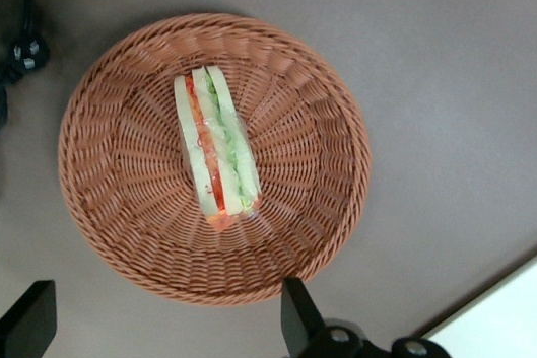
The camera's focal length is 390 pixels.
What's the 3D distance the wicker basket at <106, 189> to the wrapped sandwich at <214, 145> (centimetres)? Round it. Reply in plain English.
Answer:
My estimate is 15 centimetres.
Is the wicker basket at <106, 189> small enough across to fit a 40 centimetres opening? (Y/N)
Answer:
Y
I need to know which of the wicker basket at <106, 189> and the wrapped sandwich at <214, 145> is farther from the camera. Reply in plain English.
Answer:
The wicker basket is the farther one.
